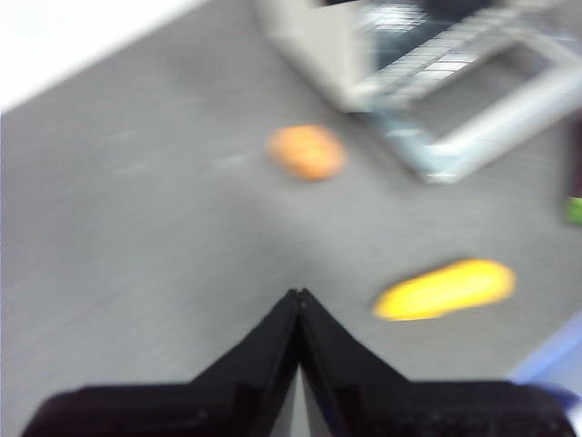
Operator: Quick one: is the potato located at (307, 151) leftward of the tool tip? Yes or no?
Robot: No
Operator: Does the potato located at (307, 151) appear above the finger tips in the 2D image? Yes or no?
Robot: Yes.
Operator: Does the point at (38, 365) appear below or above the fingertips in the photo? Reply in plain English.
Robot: The point at (38, 365) appears below the fingertips in the photo.
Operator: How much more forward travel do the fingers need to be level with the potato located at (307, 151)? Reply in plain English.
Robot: 421 mm from the fingertips.
